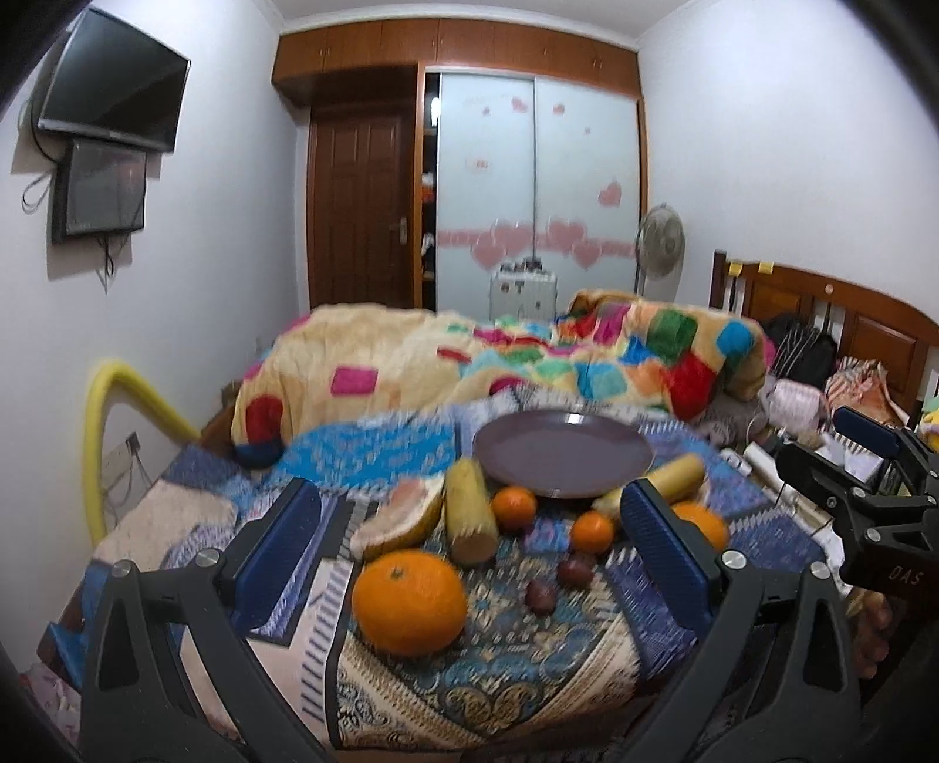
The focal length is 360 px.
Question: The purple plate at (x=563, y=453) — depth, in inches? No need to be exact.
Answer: 15 in

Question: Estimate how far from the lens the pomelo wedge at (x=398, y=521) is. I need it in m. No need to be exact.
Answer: 0.26 m

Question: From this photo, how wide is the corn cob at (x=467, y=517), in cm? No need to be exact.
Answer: 4 cm

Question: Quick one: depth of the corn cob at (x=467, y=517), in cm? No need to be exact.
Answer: 25 cm

